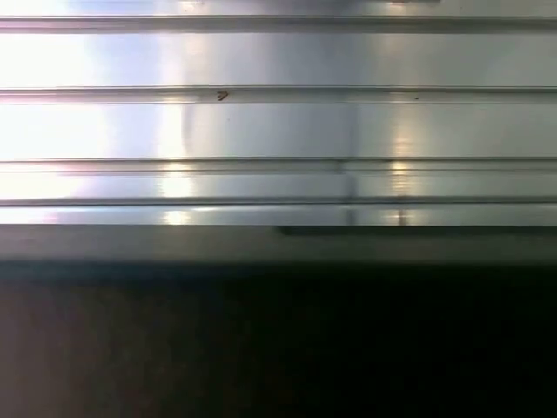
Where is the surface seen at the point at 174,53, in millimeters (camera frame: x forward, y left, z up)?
(199, 60, 93)

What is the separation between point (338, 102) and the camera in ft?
0.655

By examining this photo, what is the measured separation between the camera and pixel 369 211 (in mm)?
205

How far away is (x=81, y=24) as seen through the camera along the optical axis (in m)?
0.198

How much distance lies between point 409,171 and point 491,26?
94mm

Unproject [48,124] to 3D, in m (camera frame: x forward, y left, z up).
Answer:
(0.199, 0.134, 0.052)

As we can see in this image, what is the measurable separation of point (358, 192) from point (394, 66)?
7.5cm

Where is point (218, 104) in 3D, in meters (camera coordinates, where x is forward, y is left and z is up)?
(0.200, 0.034, 0.063)

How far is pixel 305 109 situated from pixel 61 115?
0.466 ft

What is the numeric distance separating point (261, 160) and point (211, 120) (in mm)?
37

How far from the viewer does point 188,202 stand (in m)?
0.206

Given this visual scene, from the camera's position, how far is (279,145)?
20.0 centimetres

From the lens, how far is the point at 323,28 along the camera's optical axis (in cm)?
19.9

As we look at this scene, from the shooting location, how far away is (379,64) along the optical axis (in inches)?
7.78

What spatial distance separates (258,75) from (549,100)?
6.64 inches

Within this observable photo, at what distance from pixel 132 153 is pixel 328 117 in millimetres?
116

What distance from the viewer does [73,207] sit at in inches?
8.14

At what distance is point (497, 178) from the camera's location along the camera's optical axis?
0.670ft
